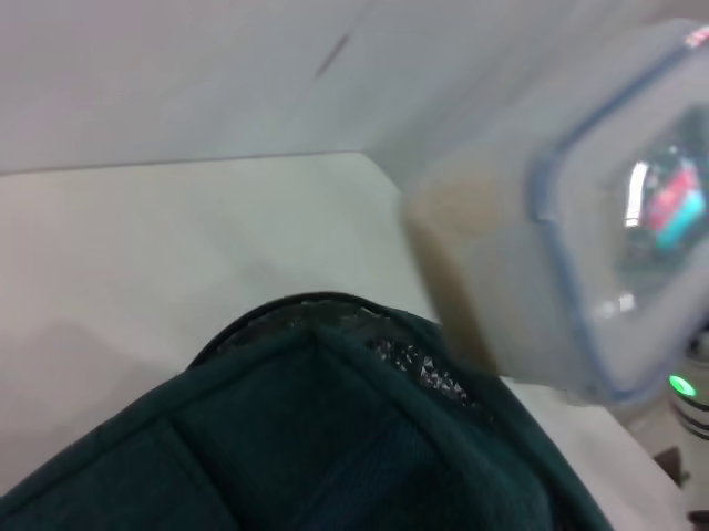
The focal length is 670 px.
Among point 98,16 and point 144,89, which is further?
point 144,89

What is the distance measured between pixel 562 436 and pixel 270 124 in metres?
0.419

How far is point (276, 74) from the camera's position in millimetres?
555

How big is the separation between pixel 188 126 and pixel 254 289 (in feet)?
0.453

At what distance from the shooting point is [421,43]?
2.293 ft

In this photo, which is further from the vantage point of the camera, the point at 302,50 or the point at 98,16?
the point at 302,50

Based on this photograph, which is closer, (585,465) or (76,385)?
(76,385)

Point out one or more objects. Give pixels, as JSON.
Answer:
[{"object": "lunch box", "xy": [576, 245]}]

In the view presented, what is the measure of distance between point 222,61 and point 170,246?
139 mm

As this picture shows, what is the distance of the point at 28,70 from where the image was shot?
1.227ft

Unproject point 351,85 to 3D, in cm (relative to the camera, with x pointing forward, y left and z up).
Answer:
(66.9, -0.4, 18.2)

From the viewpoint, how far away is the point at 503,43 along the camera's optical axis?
87.3cm

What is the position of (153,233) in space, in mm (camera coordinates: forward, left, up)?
(492, 141, 25)

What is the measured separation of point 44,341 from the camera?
37.2 centimetres

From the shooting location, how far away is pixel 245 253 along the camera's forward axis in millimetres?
548

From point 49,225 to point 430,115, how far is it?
0.592 meters

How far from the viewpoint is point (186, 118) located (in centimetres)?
52.0

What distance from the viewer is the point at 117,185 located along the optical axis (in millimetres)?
502
